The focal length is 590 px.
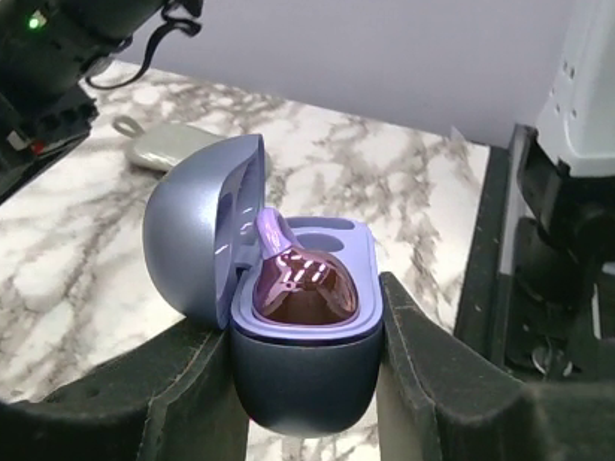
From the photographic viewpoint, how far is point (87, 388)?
7.6cm

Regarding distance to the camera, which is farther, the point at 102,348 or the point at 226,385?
the point at 102,348

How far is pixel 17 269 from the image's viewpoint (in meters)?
0.498

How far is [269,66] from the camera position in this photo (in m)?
0.804

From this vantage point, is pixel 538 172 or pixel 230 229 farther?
pixel 538 172

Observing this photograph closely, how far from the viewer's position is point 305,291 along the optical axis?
0.328 ft

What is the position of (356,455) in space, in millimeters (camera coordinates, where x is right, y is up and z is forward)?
(32, -147, 385)

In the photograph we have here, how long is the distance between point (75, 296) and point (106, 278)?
0.096ft

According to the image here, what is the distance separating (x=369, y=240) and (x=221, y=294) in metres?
0.045

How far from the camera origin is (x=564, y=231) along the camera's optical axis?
16.94 inches

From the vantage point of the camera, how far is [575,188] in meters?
0.406

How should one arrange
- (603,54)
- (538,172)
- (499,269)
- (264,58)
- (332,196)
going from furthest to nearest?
(264,58) → (332,196) → (499,269) → (538,172) → (603,54)

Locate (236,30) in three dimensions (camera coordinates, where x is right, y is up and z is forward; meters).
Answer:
(-0.096, 0.271, 0.789)

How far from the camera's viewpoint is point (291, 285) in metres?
0.100

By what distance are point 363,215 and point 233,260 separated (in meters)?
0.487

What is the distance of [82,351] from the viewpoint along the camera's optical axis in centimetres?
43.7

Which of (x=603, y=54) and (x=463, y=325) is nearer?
(x=603, y=54)

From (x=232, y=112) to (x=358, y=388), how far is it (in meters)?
0.664

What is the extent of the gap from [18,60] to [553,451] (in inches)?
13.61

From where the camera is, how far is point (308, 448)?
0.388 metres

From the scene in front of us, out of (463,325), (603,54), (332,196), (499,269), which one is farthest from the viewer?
(332,196)

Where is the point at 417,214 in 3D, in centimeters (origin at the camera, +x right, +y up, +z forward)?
(11.3, 1.7, 59.5)

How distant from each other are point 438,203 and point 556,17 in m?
0.263
